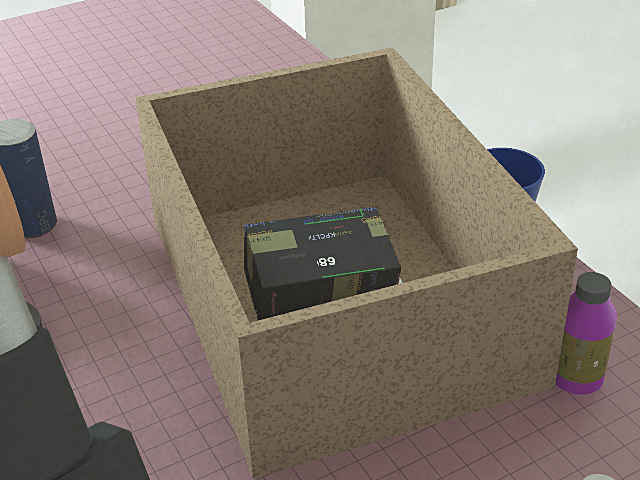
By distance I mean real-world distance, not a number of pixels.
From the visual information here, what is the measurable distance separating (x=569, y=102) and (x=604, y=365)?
207.7cm

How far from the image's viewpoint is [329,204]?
119.0 centimetres

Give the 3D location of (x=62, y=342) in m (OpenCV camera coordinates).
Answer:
(-0.263, 0.105, 1.018)

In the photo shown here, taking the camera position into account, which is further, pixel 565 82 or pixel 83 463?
pixel 565 82

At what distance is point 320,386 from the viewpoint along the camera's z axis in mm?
835

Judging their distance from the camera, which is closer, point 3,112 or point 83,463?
point 83,463

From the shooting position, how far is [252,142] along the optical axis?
1139 mm

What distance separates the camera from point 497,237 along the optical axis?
3.161ft

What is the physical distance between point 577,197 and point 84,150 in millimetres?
1546

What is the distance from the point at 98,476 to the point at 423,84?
0.669 m

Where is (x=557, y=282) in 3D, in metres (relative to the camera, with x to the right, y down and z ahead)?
(0.205, 0.037, 0.862)

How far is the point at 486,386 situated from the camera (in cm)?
91.3

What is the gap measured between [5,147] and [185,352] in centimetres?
30.5

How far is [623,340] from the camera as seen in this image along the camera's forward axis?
39.33 inches

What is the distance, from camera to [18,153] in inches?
42.72

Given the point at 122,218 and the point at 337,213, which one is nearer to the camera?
the point at 337,213

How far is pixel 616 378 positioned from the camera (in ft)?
3.144
